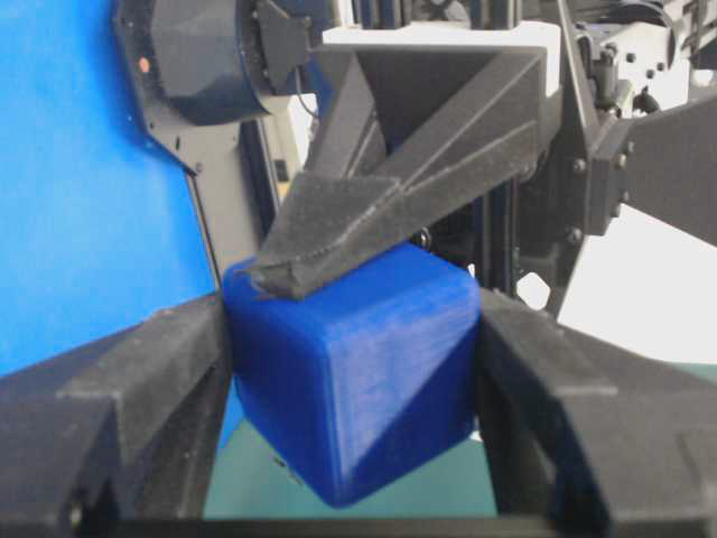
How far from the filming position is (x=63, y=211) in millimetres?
487

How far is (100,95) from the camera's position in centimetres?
52.3

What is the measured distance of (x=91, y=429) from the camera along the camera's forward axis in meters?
0.085

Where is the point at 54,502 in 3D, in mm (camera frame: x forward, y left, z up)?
(75, 31, -23)

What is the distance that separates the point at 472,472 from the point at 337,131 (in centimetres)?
56.1

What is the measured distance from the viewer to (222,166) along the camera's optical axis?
709mm

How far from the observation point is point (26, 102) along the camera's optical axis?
17.82 inches

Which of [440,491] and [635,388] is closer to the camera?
[635,388]

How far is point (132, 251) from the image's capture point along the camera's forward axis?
0.562 metres

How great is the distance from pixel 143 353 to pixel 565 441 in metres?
0.061

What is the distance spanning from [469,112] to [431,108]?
0.86 inches

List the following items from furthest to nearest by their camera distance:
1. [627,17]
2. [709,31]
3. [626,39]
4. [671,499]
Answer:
[709,31], [627,17], [626,39], [671,499]

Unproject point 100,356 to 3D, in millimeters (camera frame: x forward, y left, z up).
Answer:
(107, 37, -12)

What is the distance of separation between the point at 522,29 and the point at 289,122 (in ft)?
2.805

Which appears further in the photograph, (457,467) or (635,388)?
(457,467)

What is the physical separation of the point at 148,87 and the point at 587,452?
528 millimetres

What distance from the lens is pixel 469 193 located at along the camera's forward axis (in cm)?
16.0

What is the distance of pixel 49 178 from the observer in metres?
0.474

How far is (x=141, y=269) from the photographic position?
0.574 m

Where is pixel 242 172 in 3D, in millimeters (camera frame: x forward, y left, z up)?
(754, 115, 110)

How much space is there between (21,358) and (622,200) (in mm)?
373

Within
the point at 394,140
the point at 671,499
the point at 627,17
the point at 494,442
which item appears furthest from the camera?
the point at 627,17

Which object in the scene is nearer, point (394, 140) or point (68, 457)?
point (68, 457)
